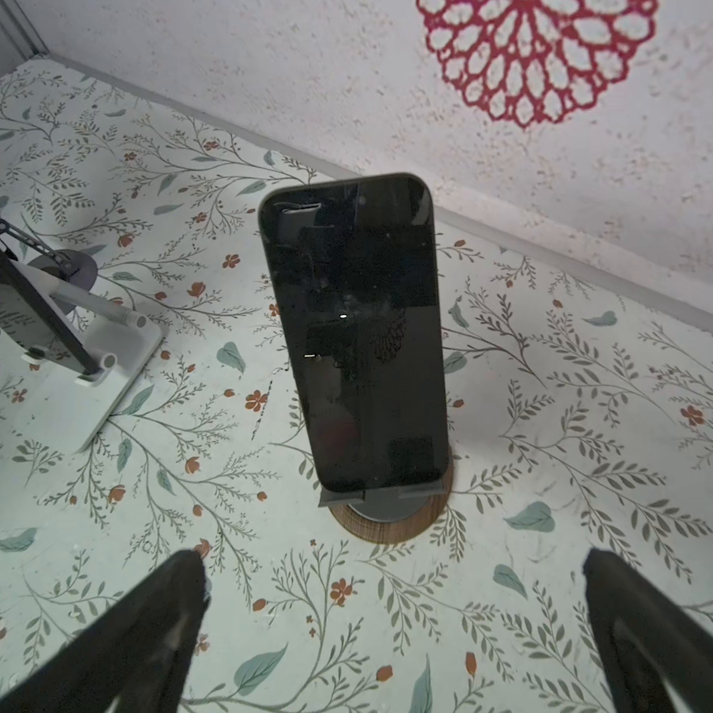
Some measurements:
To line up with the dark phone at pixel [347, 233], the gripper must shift left.
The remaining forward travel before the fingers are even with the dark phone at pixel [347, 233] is 10.4 cm.
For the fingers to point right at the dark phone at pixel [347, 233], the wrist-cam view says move up.
